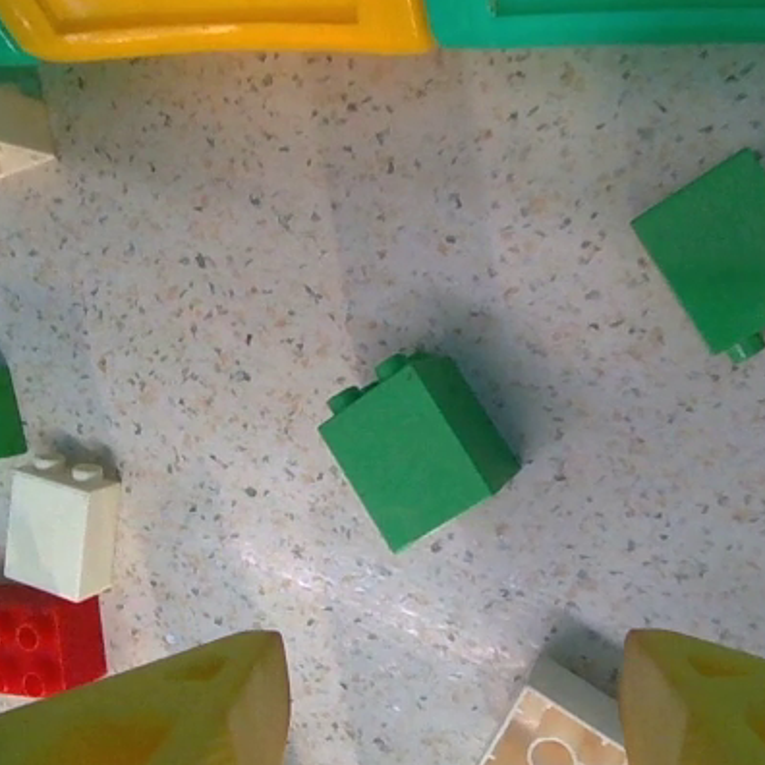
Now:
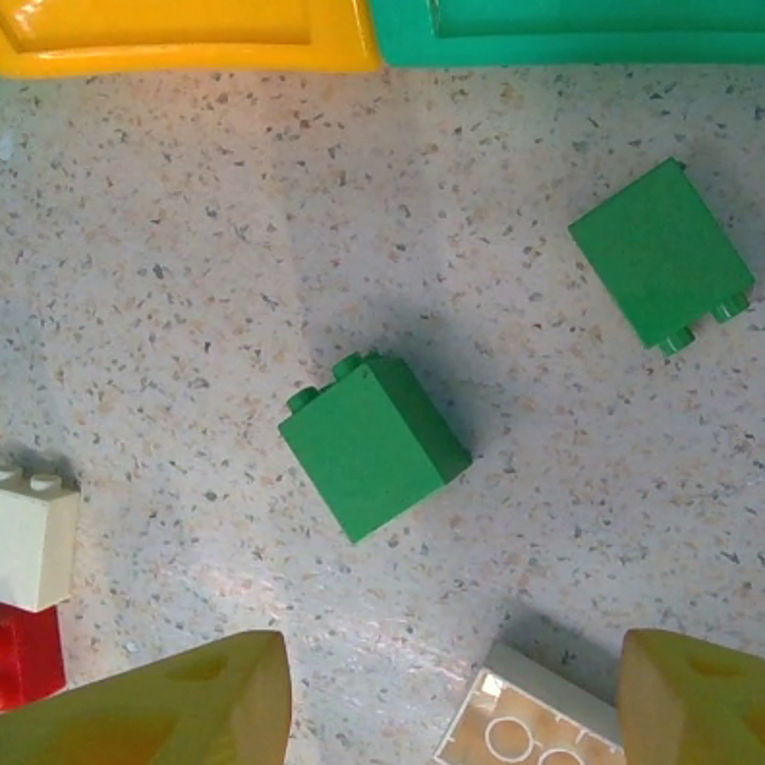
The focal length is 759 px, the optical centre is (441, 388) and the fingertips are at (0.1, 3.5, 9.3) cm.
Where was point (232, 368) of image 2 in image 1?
[274, 361]
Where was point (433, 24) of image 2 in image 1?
[490, 0]
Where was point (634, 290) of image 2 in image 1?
[701, 291]
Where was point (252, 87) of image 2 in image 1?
[297, 69]
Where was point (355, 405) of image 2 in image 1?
[398, 407]
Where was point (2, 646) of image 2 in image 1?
[44, 634]
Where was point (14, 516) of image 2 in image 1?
[56, 506]
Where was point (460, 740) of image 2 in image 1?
[501, 758]
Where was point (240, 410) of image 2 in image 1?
[281, 405]
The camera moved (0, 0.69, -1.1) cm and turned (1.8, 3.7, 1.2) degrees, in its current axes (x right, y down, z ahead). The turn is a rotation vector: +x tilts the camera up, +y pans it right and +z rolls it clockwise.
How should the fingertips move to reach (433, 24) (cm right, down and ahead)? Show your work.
Same point in image 1: (490, 0)
Lens distortion: small
With the camera's turn undone = (490, 0) rotated by (-1.8, -3.7, -1.2) degrees = (433, 30)
Disparity in y = 30 - 24 = 6 px, too small to triangulate
Depth ≈ 17.8 cm
Right of the camera = (x - centre x) × depth / focal length = (433 - 441) × 17.8 / 759 = -0.2 cm
Down from the camera = (y - centre y) × depth / focal length = (24 - 388) × 17.8 / 759 = -8.5 cm
From the fingertips = (right, down, depth) - fingertips = (-0.2, -8.5, 17.8) - (0.1, 3.5, 9.3) = (-0.3, -12.0, 8.5) cm
Between the fingers? no
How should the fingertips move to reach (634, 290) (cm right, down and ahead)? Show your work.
Same point in image 1: (701, 291)
Lens distortion: small
With the camera's turn undone = (701, 291) rotated by (-1.8, -3.7, -1.2) degrees = (645, 312)
Disparity in y = 312 - 290 = 22 px
Pixels from centre = 312 - 388 = -76 px
Depth = (focal length × move down - pixels from centre × move ahead) / disparity = (759 × 0.69 - (-76) × (-1.1)) / 22 = (523.71 - 83.6) / 22 = 440.11 / 22 = 20.0 cm
Right of the camera = (x - centre x) × depth / focal length = (634 - 441) × 20.0 / 759 = 5.1 cm
Down from the camera = (y - centre y) × depth / focal length = (290 - 388) × 20.0 / 759 = -2.6 cm
From the fingertips = (right, down, depth) - fingertips = (5.1, -2.6, 20.0) - (0.1, 3.5, 9.3) = (5.0, -6.1, 10.7) cm
Between the fingers? no
